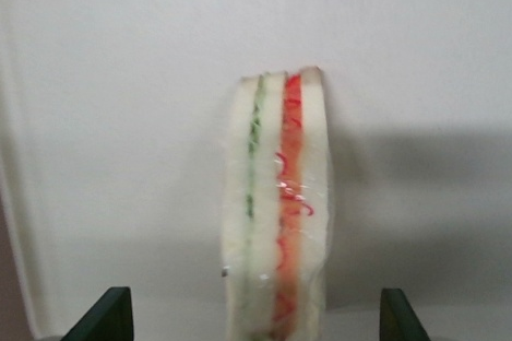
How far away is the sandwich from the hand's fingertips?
3.6 centimetres
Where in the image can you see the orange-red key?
not in frame
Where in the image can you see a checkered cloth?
not in this picture
